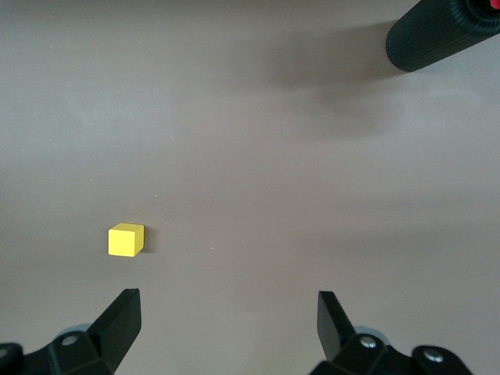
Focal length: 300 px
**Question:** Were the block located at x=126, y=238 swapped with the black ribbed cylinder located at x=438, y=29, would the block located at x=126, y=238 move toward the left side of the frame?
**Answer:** no

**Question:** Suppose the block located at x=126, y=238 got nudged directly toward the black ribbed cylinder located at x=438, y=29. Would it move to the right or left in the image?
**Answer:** right

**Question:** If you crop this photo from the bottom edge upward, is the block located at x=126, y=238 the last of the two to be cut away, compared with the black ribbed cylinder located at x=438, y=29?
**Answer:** no

